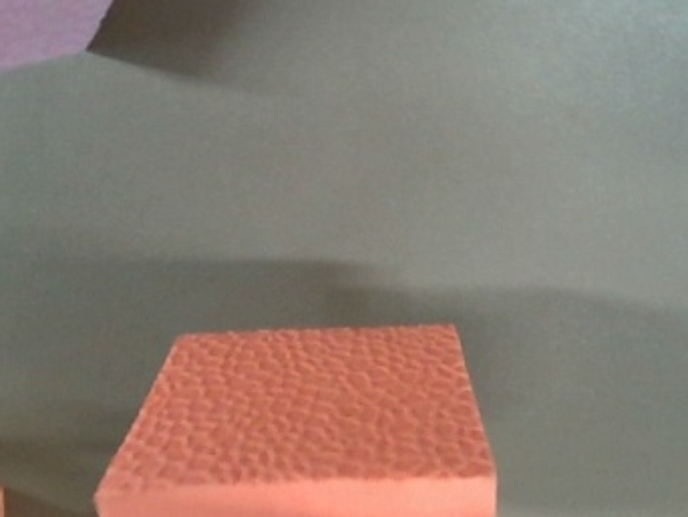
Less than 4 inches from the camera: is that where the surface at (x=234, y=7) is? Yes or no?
No.
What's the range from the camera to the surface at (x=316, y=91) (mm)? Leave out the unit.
198
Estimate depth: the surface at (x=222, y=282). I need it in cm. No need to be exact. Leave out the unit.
22
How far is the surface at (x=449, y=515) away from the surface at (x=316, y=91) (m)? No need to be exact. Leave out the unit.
0.12
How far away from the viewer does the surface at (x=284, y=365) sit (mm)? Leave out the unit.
151
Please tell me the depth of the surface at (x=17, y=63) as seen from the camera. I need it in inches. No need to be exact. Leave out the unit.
7
